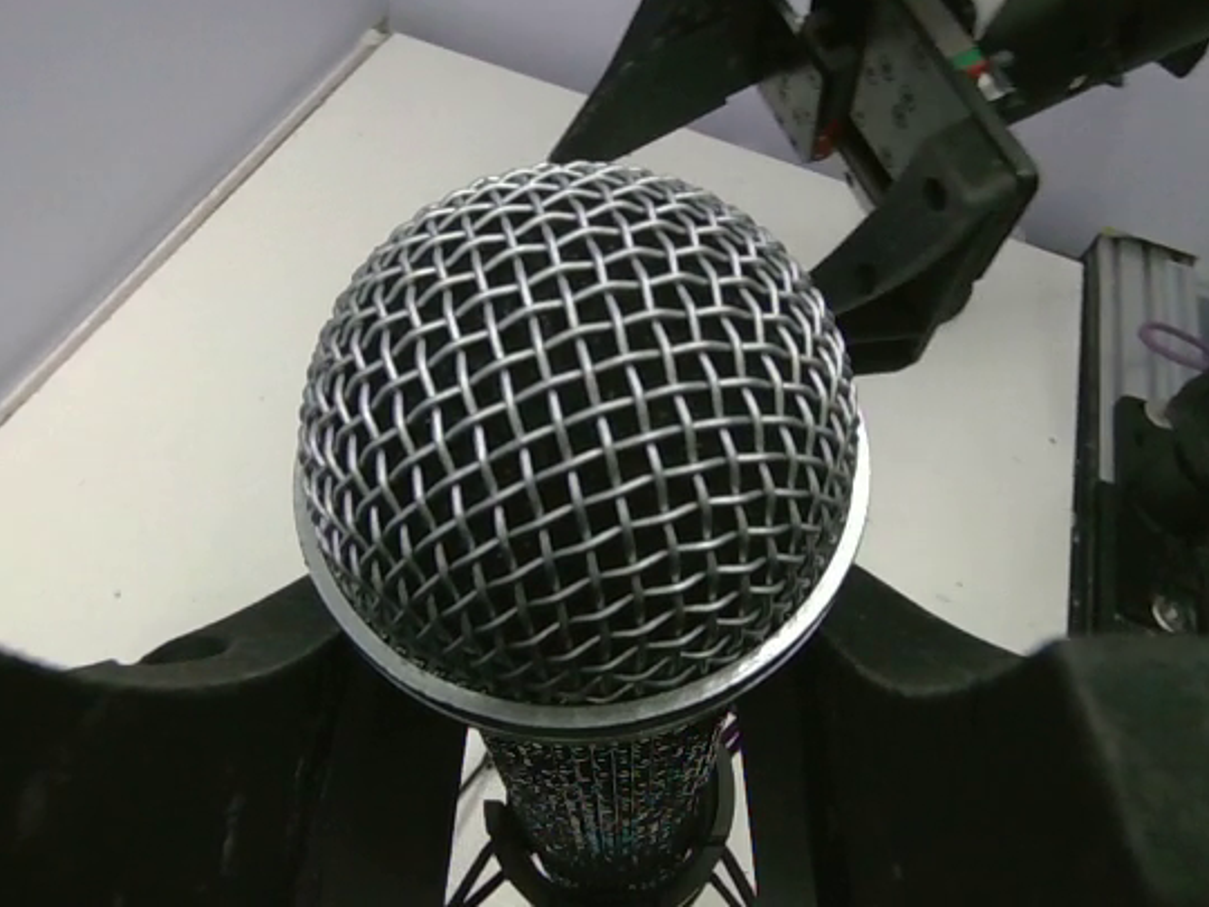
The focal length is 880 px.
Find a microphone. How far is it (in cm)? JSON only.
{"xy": [583, 457], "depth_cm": 6.9}
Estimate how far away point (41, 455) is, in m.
0.555
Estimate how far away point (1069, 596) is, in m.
0.602
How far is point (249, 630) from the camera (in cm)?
8.6
